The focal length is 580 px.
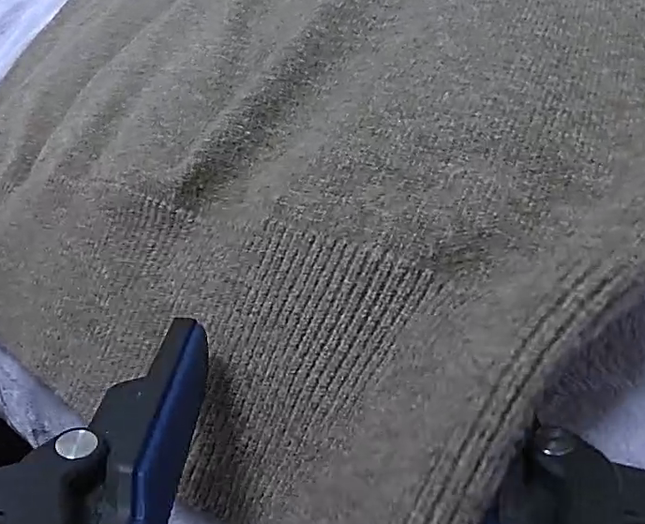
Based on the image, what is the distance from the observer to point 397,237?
0.12m

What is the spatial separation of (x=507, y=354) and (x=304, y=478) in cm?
4.6

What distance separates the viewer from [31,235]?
0.637ft

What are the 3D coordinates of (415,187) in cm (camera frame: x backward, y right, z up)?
(-12.1, 2.0, 1.6)

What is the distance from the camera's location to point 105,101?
0.691ft

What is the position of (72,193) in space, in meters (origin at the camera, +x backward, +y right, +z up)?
(-0.190, -0.089, 0.023)

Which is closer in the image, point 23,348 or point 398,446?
point 398,446

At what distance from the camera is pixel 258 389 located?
119 millimetres

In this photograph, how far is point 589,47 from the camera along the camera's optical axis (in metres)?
0.12

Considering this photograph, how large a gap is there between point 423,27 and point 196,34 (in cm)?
10.0

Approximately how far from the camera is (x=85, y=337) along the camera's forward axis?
15.7 cm

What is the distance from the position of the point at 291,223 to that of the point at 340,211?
13 millimetres

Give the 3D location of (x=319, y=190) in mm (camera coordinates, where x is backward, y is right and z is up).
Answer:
(-134, -1, 17)

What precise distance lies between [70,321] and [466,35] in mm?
141

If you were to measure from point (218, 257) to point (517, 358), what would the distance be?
8.0 centimetres

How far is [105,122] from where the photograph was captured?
0.20 meters

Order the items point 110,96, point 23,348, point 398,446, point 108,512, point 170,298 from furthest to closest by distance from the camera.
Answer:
1. point 110,96
2. point 23,348
3. point 170,298
4. point 398,446
5. point 108,512

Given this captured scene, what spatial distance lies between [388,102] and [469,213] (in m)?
0.04

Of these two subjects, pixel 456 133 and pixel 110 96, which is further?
pixel 110 96

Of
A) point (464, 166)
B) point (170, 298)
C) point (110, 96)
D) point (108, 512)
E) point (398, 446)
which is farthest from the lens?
point (110, 96)

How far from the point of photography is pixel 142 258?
0.517 feet

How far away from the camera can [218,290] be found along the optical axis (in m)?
0.14

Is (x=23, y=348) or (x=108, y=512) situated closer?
(x=108, y=512)
